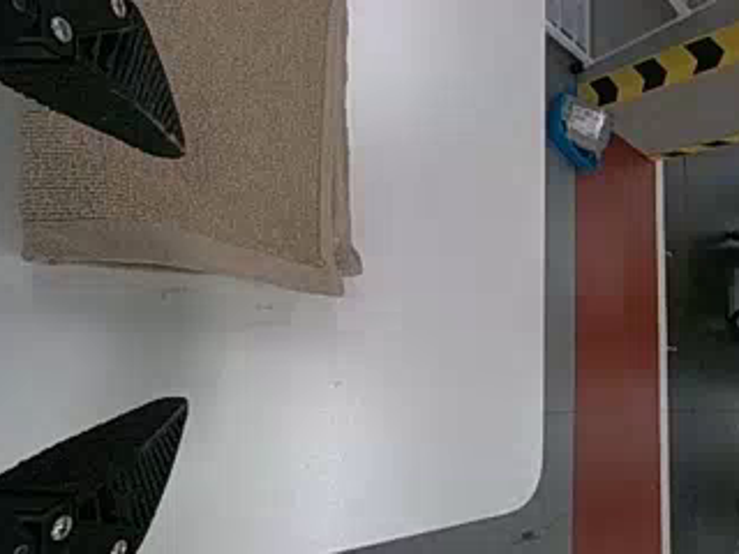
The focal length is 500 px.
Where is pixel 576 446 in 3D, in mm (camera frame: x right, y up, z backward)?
(816, -671, -1954)

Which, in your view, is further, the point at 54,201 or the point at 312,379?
the point at 312,379

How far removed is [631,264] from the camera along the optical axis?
95.43 inches

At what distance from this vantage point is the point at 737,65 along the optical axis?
179.4 cm

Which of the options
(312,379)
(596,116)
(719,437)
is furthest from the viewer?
(719,437)

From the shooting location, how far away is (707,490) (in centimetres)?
282.3

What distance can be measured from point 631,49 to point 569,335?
116.5 centimetres

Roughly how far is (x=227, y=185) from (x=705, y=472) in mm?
3474

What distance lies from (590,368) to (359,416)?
2028 millimetres

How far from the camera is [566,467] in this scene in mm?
1893

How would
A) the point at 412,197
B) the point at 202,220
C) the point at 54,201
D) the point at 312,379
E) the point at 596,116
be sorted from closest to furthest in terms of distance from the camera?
the point at 54,201 < the point at 202,220 < the point at 312,379 < the point at 412,197 < the point at 596,116

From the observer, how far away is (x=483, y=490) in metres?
0.372

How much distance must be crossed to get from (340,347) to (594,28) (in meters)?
2.352

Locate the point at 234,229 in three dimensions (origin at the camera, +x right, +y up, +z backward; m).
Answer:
(-0.066, 0.023, -0.249)

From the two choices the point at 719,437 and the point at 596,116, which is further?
the point at 719,437

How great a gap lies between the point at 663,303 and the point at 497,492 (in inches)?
106.52

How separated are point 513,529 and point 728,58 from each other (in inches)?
71.22

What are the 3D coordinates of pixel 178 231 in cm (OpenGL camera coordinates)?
(-8.3, 2.0, -22.1)

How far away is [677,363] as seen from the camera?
270.7 centimetres

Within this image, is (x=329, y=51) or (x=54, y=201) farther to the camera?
(x=329, y=51)

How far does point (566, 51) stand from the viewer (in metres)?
2.111

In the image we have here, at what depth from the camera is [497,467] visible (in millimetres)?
384

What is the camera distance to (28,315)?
210 millimetres
